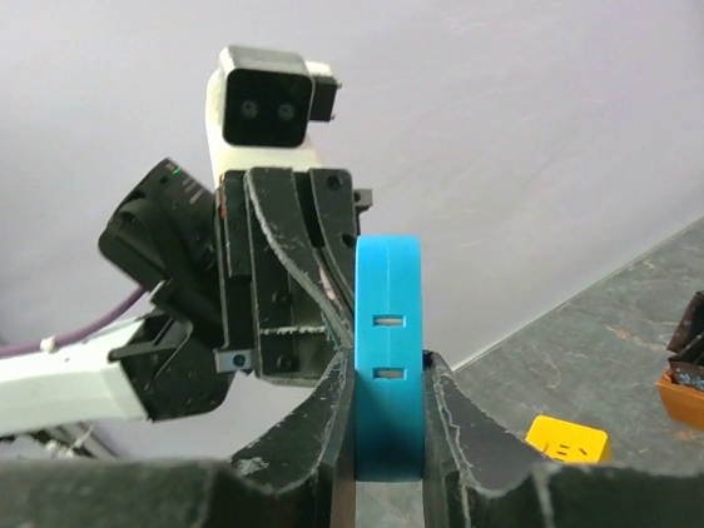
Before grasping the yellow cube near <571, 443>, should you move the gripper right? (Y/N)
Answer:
Y.
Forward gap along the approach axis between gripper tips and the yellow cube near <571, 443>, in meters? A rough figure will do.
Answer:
~0.10 m.
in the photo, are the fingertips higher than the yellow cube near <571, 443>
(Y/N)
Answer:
Y.
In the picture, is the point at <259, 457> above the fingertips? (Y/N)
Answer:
N.
